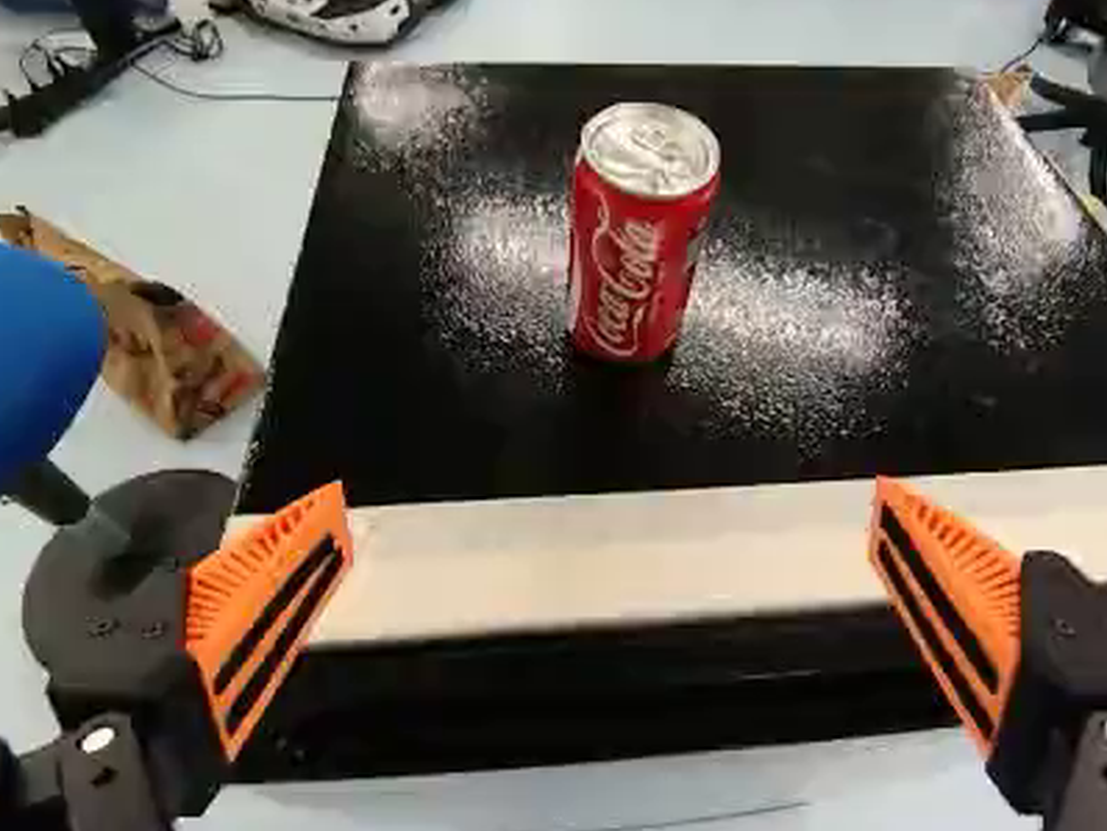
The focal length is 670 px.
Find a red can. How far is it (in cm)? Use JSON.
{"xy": [638, 243], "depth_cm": 25.6}
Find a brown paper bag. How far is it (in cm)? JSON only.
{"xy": [157, 332], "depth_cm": 97.6}
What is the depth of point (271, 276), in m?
1.407
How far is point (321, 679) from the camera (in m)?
0.234
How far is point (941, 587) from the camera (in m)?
0.141
